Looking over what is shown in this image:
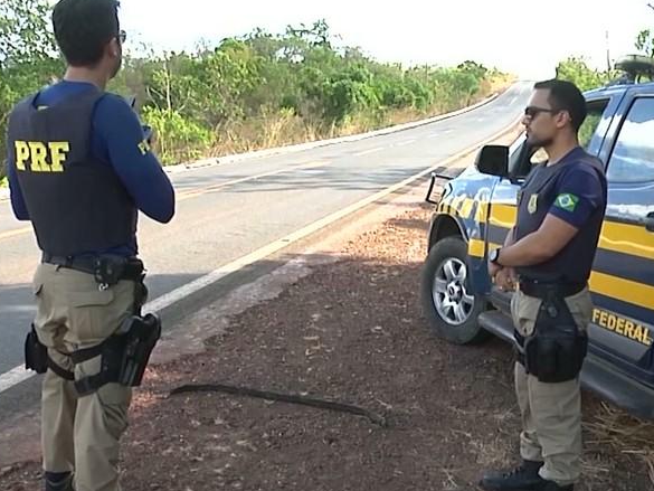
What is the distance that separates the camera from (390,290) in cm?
750

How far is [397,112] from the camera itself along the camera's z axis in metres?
51.6

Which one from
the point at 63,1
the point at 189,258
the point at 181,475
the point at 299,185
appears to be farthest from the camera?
the point at 299,185

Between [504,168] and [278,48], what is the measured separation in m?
46.8

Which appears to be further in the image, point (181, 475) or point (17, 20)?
point (17, 20)

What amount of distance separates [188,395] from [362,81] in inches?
1708

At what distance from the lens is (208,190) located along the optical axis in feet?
54.3

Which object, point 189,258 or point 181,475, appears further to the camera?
point 189,258

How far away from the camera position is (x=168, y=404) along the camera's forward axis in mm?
4747

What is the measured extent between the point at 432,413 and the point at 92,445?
2119 mm

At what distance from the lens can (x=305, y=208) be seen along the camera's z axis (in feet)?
45.3

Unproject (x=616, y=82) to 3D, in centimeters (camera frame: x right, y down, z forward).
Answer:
(168, -95, 471)

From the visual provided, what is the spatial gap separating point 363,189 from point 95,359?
13.7 meters

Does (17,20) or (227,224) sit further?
(17,20)

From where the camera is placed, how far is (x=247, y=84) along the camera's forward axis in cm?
3740

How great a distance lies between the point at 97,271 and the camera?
3.00m

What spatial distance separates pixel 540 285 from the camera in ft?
10.7

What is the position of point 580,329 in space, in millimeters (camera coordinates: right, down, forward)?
(1010, 334, 3231)

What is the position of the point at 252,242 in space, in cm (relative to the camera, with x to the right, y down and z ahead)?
(-95, -4, 1056)

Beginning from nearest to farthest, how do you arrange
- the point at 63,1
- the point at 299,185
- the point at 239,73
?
the point at 63,1
the point at 299,185
the point at 239,73

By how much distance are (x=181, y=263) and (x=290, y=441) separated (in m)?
5.21

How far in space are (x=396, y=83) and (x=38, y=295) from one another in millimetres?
53089

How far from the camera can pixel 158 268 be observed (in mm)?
8812
